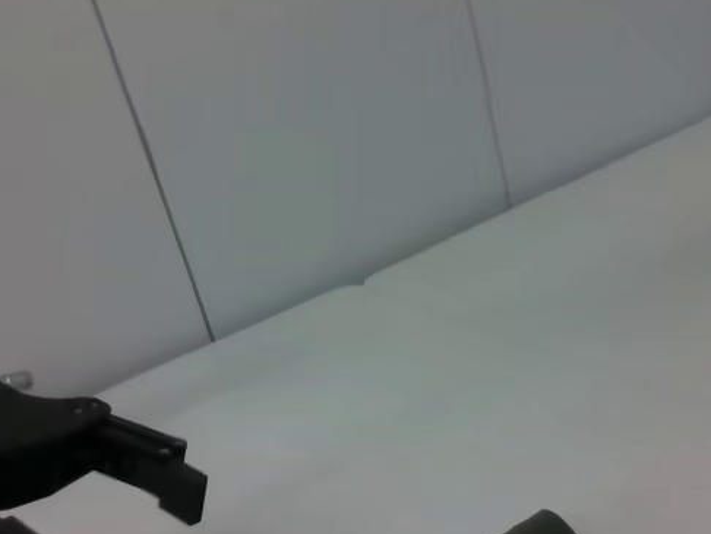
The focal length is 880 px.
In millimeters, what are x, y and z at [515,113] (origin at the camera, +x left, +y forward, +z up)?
(-183, 1018, 175)

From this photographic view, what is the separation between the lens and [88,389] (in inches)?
33.51

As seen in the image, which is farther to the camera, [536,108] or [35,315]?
[536,108]

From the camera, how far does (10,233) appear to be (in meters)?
0.79

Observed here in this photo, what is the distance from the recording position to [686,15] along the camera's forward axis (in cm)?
109.0

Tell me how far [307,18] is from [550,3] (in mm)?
298

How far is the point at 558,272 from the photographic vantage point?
0.80 metres

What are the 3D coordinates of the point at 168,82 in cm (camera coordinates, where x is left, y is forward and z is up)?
(17.5, 82.8, 17.3)

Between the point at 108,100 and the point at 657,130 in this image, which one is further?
the point at 657,130

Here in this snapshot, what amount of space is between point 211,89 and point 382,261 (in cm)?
26.6

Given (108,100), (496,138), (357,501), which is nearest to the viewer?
(357,501)

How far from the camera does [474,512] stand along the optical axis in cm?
50.0

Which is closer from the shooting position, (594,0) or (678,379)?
(678,379)

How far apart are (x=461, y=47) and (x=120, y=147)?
1.261 ft

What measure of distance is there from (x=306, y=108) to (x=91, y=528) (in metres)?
0.47

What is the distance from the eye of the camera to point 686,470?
0.49 metres

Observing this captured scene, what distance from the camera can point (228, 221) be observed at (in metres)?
0.89

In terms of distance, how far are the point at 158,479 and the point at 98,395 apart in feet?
1.44

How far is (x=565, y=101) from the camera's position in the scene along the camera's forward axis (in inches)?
41.15

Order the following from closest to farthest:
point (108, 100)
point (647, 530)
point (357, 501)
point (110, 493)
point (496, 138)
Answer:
point (647, 530) < point (357, 501) < point (110, 493) < point (108, 100) < point (496, 138)

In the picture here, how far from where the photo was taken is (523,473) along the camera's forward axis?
1.717 feet

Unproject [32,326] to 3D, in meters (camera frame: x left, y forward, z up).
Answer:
(0.298, 0.818, -0.056)

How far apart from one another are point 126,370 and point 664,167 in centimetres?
62.2
